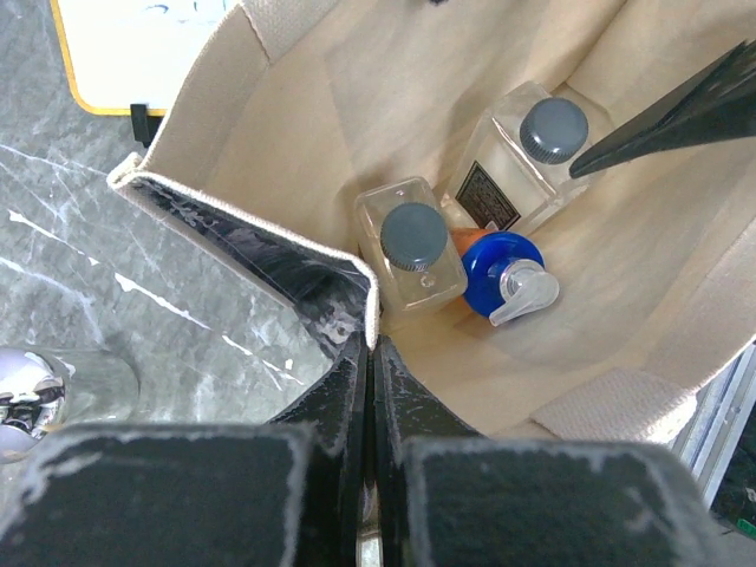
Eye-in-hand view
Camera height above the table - 16.3 inches
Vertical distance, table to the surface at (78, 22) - 2.6 inches
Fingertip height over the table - 10.3 inches
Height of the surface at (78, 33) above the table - 2.5 inches
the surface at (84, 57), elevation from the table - 2.1 inches
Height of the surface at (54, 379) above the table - 4.2 inches
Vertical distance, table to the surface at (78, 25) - 2.6 inches
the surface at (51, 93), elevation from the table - 0.0 inches
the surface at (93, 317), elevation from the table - 0.0 inches
